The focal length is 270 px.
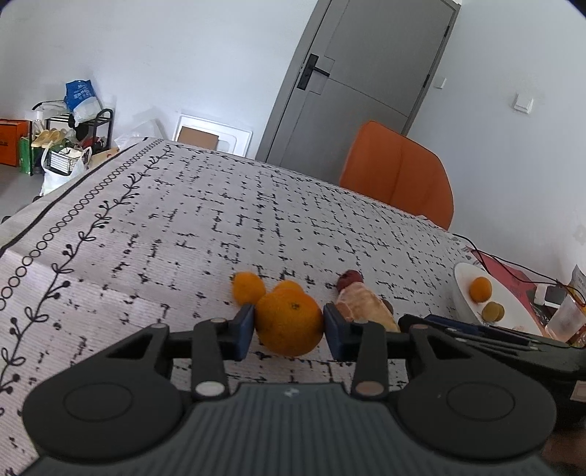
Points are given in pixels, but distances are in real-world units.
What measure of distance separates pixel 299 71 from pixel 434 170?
103.1 cm

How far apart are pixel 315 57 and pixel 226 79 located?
1.771 ft

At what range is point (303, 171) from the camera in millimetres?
1735

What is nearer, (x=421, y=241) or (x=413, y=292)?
(x=413, y=292)

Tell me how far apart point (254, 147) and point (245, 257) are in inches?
60.07

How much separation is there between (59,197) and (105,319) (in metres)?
0.166

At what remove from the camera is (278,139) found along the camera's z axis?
159.9cm

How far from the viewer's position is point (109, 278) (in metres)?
0.160

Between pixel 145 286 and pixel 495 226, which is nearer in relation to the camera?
pixel 145 286

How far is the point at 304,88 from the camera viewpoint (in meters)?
1.426

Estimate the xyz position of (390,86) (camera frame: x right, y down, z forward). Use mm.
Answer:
(639, -1017, 1449)

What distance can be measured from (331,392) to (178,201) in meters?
0.264

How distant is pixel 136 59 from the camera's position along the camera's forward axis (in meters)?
1.172

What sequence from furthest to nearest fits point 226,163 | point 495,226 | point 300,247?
1. point 495,226
2. point 226,163
3. point 300,247

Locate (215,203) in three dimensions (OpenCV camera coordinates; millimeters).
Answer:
(-84, -47, 298)

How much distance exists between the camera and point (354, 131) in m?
1.612

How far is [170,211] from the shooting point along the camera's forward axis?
0.836ft

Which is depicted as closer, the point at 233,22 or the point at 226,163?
the point at 226,163

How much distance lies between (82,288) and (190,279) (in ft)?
0.270

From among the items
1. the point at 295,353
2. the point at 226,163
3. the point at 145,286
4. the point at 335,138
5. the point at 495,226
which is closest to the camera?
the point at 295,353

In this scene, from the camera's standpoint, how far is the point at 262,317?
5.13 inches

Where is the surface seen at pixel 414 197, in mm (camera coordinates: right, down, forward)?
(417, -159, 840)

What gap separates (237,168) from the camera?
0.411m
